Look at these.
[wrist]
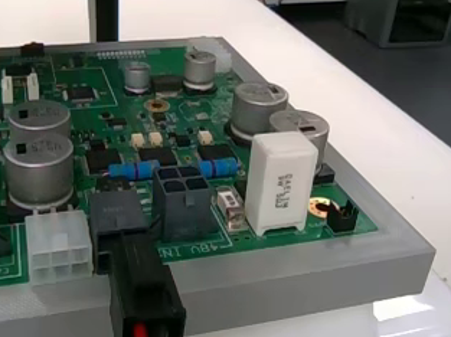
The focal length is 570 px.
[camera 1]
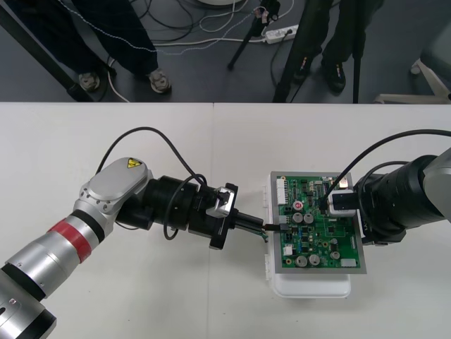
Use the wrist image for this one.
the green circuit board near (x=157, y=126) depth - 19.7cm
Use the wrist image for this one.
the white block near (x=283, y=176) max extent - 2.5cm
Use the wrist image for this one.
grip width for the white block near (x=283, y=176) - 1.6cm
